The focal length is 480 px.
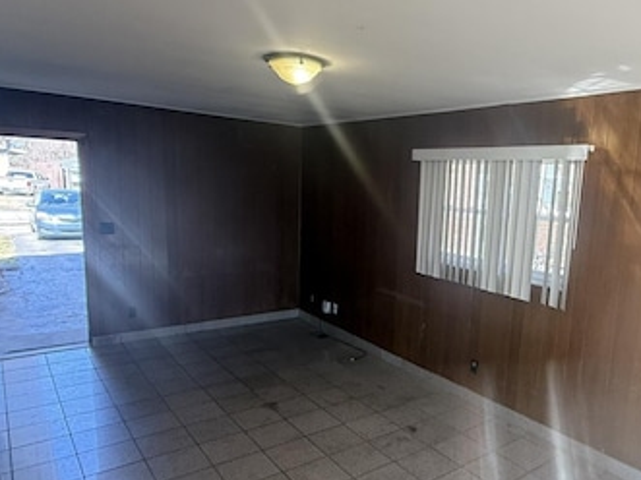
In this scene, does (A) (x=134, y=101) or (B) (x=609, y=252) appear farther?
(A) (x=134, y=101)

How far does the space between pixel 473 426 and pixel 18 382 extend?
367 cm

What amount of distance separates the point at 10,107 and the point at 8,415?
2552 mm

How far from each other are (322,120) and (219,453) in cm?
350

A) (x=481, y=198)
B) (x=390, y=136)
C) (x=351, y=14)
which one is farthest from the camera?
(x=390, y=136)

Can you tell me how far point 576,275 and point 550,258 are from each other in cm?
21

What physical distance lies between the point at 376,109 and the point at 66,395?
3338mm

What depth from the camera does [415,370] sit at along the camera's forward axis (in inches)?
170

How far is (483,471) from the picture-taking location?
2.80 m

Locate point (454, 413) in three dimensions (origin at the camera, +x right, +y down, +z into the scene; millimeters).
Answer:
(1063, 1366, 3577)

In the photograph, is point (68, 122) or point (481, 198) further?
point (68, 122)

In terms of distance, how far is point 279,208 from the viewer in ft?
19.8

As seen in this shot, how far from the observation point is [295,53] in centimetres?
258

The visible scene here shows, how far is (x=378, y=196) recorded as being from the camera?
4766 millimetres

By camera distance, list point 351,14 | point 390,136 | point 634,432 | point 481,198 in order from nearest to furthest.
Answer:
point 351,14 < point 634,432 < point 481,198 < point 390,136

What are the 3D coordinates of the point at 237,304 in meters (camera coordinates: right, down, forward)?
(-0.87, 0.78, 5.98)

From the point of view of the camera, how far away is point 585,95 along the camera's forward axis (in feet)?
9.17

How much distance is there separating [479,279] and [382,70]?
1.74 meters

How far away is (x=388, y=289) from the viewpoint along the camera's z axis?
4645 mm

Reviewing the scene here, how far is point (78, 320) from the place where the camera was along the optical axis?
623 cm

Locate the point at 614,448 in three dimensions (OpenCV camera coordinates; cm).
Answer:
(184, 131, 262)

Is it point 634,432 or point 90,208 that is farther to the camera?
point 90,208

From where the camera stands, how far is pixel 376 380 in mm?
4273
